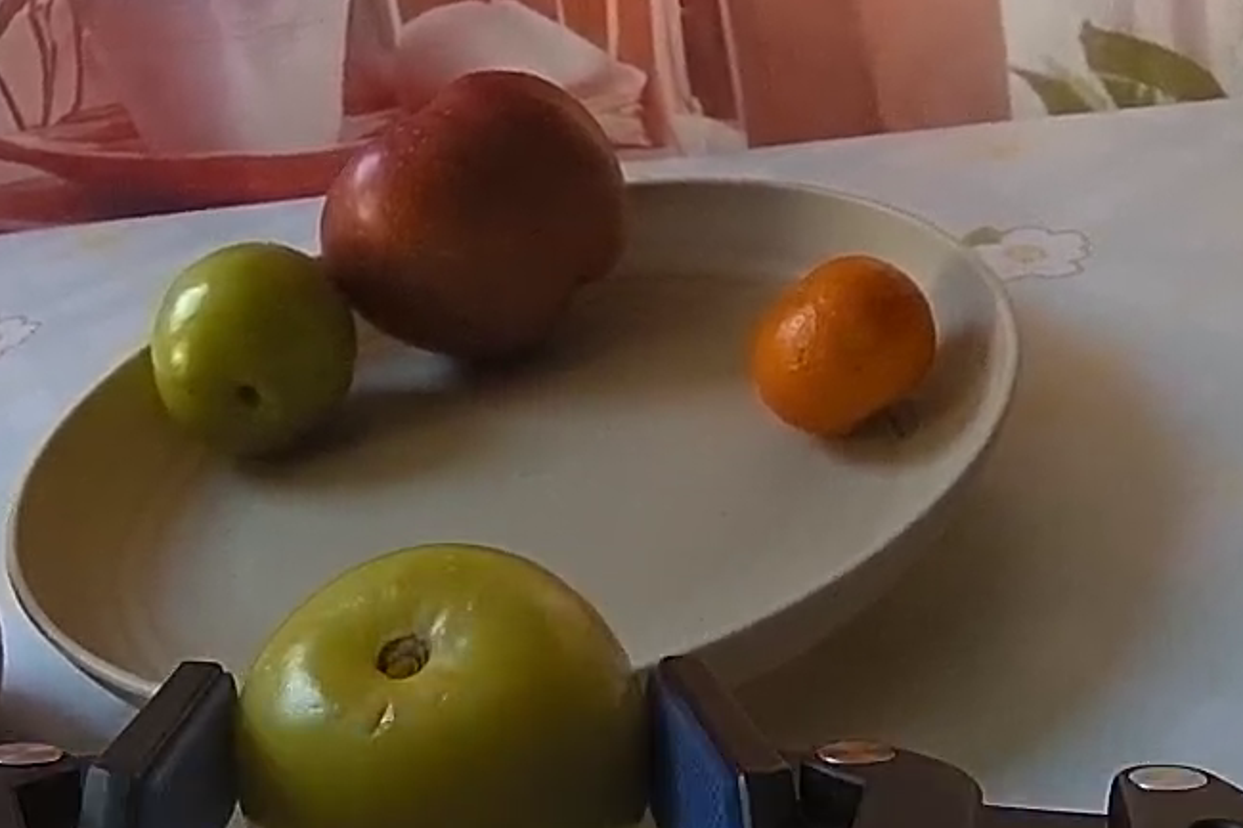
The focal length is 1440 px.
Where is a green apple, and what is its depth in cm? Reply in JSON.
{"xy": [436, 721], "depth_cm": 12.4}
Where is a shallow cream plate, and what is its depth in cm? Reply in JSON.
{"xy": [628, 463], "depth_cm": 27.9}
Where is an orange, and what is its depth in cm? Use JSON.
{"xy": [851, 333], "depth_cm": 25.3}
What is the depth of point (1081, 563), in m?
0.222
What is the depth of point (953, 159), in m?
0.399
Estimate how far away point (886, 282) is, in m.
0.255
